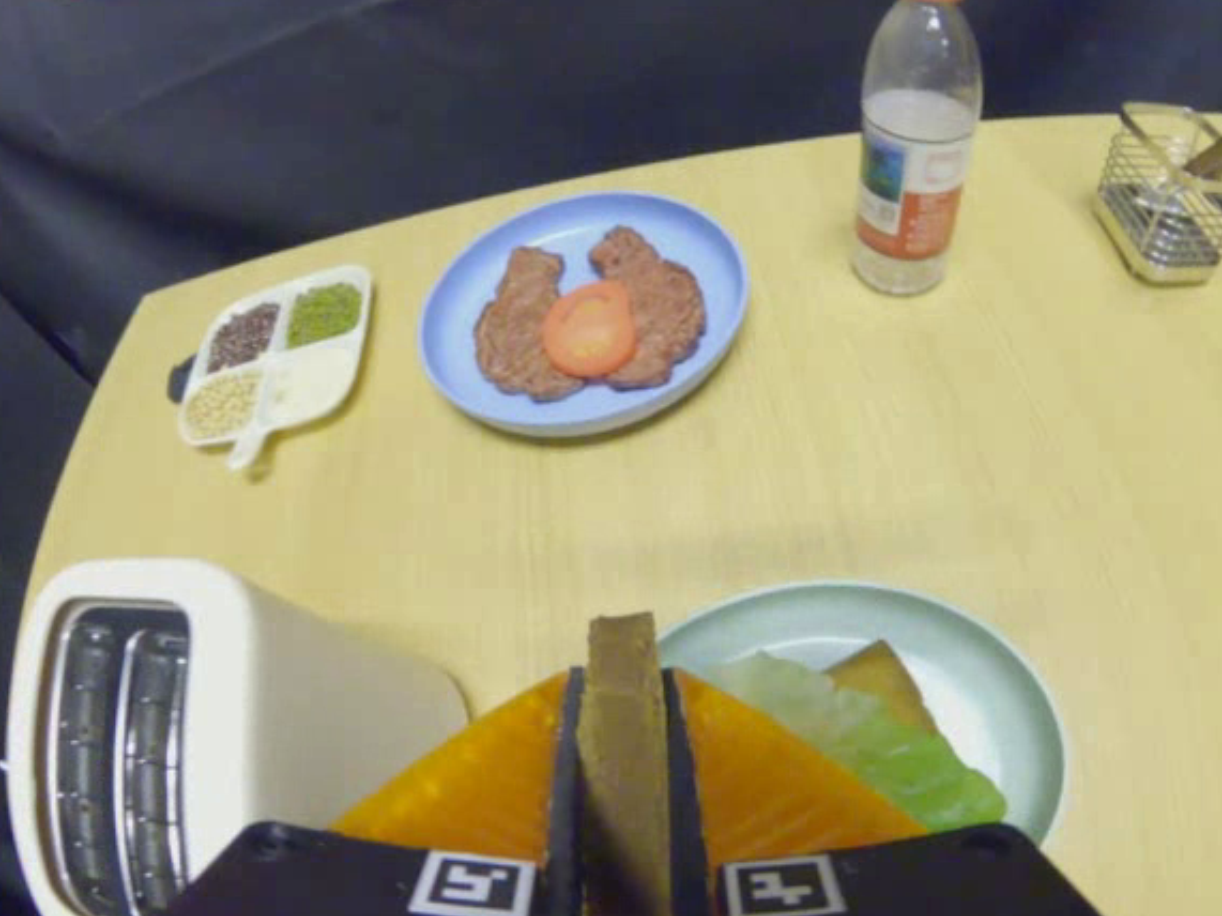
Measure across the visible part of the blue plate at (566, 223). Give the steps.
True span ≈ 21.4 cm
Edge pixels: (425, 368), (744, 261)
Span in the image = √((744 - 425)² + (368 - 261)²) = 336 px
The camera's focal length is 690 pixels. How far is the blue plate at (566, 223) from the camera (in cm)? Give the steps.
Distance = focal length × true span / span in the image = 690 × 21.4 / 336 = 43.9 cm
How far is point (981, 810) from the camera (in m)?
0.185
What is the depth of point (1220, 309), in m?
0.360
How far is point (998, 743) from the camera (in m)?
0.220
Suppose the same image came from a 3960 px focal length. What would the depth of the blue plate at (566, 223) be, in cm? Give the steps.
Distance = focal length × true span / span in the image = 3960 × 21.4 / 336 = 252.2 cm
